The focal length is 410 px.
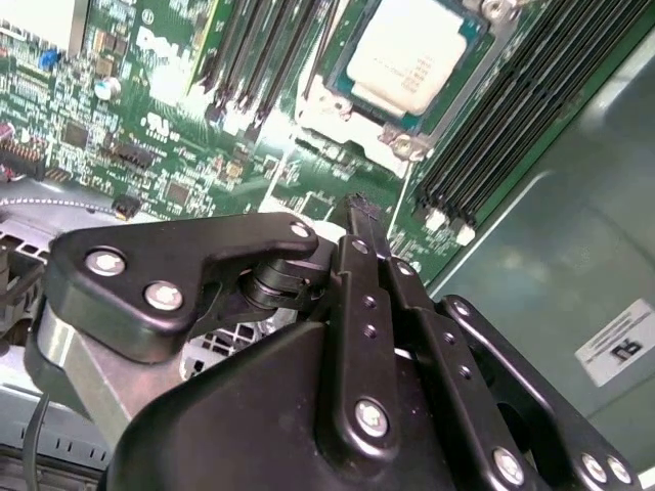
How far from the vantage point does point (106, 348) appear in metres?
0.070

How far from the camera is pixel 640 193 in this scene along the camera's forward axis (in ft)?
0.507

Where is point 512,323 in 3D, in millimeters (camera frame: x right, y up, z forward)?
(86, -38, 186)

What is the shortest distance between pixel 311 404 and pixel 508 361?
0.210 feet

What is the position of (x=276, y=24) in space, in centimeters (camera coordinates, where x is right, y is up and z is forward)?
(-2.2, 9.7, 17.9)

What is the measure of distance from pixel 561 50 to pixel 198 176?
0.190 metres

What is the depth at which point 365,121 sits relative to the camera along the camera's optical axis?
20.0 cm

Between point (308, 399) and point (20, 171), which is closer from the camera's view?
point (308, 399)

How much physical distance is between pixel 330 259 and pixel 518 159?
0.462 feet

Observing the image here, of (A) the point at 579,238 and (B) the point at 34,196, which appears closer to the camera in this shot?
(A) the point at 579,238

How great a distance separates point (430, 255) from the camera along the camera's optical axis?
24.9 centimetres

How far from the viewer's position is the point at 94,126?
210 millimetres

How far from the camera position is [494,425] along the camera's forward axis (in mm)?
76

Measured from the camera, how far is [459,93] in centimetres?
19.4

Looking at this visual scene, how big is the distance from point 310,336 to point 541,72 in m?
0.176

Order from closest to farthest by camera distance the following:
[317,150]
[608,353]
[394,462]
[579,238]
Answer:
[394,462] → [608,353] → [579,238] → [317,150]

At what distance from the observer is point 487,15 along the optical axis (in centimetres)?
17.3

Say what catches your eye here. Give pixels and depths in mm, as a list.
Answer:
- motherboard [155,114]: 206 mm
